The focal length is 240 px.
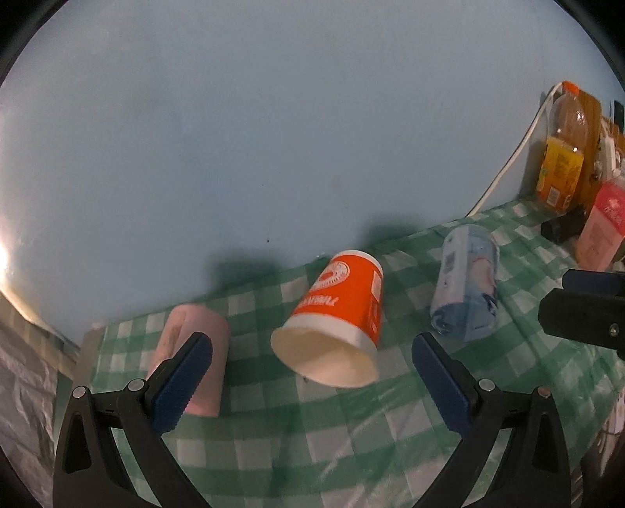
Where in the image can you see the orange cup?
(340, 313)

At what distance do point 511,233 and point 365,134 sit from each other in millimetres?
275

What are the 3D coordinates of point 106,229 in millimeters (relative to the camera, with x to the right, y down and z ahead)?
(-250, -40, 212)

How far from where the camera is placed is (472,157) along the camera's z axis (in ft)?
0.846

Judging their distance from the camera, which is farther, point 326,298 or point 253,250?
point 253,250

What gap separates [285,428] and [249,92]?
0.301m

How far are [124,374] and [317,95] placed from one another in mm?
406

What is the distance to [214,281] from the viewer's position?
1.001 ft

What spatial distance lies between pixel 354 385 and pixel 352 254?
4.88 inches

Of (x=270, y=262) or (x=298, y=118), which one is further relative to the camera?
(x=270, y=262)

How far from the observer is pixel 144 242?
240 mm

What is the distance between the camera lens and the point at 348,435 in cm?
16.3

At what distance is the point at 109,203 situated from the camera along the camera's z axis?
194 millimetres

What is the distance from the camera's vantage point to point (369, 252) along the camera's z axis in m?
0.309

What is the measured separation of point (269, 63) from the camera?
0.502 feet

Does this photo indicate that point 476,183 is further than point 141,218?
Yes

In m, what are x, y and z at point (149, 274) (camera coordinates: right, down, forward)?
(-0.219, 0.016, 0.272)

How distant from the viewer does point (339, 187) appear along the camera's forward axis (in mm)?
258
